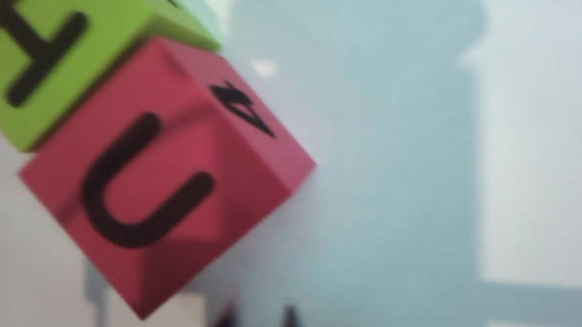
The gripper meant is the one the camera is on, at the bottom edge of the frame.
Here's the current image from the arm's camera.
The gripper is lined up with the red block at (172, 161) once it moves 22 mm to the left and 22 mm up.
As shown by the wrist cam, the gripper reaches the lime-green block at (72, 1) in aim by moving up.
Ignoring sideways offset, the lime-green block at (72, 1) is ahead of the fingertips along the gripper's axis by 50 mm.
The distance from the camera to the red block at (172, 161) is 106 mm.
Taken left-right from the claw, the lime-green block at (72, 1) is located 49 mm to the left.
